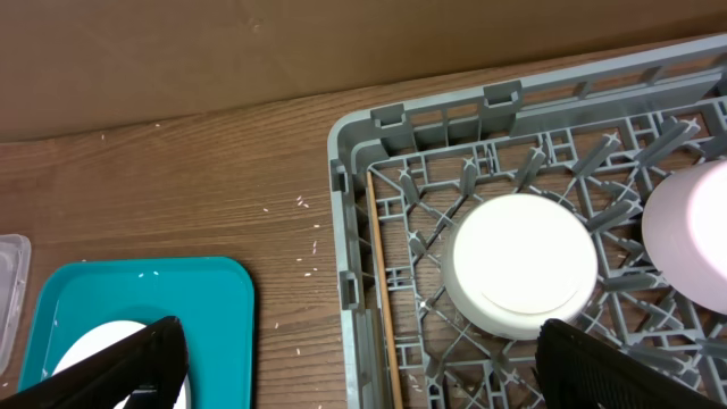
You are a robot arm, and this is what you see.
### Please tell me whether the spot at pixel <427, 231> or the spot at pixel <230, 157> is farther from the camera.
Checking the spot at pixel <427, 231> against the spot at pixel <230, 157>, the farther from the camera turns out to be the spot at pixel <230, 157>.

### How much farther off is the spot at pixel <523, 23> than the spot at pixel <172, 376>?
Relative to the camera, the spot at pixel <523, 23> is deeper than the spot at pixel <172, 376> by 10 in.

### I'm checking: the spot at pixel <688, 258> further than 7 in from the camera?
Yes

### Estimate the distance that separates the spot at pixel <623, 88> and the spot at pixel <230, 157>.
Measured in 3D, the distance from the spot at pixel <623, 88> to the spot at pixel <230, 157> is 17 in.

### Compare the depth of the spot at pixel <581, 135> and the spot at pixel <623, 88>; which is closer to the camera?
Comparing the spot at pixel <581, 135> with the spot at pixel <623, 88>, the nearer to the camera is the spot at pixel <623, 88>.

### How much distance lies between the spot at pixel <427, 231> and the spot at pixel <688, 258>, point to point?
The straight-line distance between the spot at pixel <427, 231> and the spot at pixel <688, 258> is 8 in.

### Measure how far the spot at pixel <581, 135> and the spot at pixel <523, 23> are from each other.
In the real scene, the spot at pixel <581, 135> and the spot at pixel <523, 23> are separated by 5 in, point to point.

